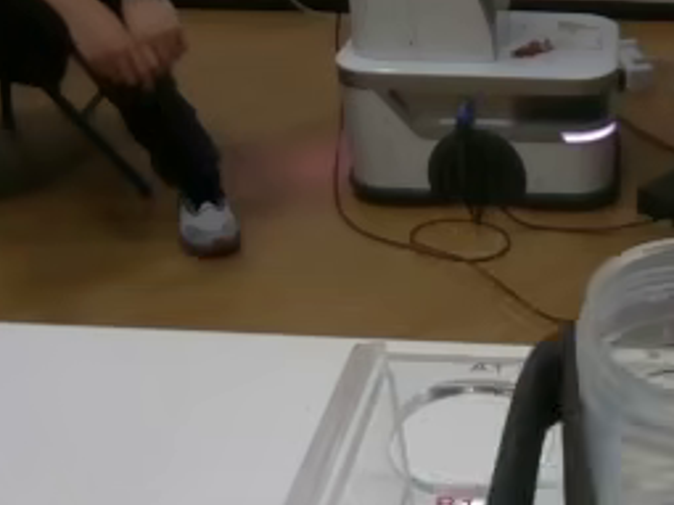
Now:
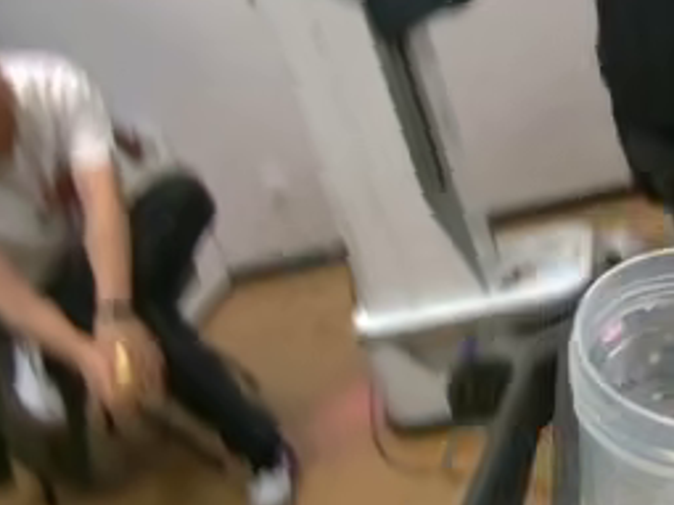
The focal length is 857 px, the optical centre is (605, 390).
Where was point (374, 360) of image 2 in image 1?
[351, 102]
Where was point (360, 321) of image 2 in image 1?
[344, 55]
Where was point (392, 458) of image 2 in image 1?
[354, 222]
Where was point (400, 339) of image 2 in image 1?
[388, 84]
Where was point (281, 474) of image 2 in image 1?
[224, 212]
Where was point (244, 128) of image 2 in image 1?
out of view
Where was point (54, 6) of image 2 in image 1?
out of view
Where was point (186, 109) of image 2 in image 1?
out of view
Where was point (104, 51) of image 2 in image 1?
out of view
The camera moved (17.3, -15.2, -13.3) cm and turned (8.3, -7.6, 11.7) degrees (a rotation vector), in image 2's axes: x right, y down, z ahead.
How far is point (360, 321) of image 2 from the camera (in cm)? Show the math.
Same point in image 1: (344, 55)
Lens distortion: small
With the camera's turn undone = (344, 55) rotated by (-8.3, 7.6, -11.7) degrees = (426, 243)
Parallax in y = 243 - 321 = -78 px
Pixels from centre = 243 - 390 = -147 px
Depth = (focal length * move down - pixels from centre * move ahead) / parallax = (857 * (-15.2) - (-147) * (-13.3)) / (-78) = (-13026.4 - 1955.1) / (-78) = -14981.5 / (-78) = 192.1 cm
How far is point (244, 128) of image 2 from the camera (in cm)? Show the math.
Same point in image 1: out of view, so can't triangulate
Depth ≈ 300.4 cm
